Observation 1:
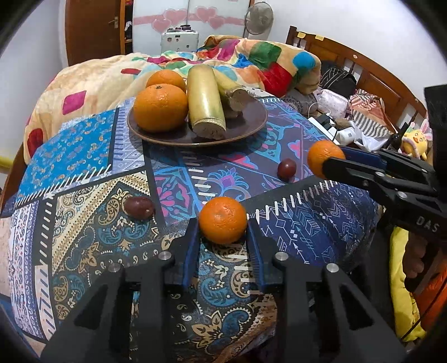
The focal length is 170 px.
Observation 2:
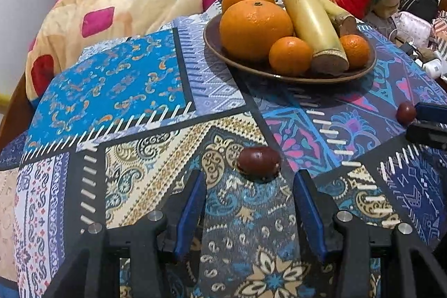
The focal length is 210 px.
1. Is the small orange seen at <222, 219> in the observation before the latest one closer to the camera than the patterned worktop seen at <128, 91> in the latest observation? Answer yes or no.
Yes
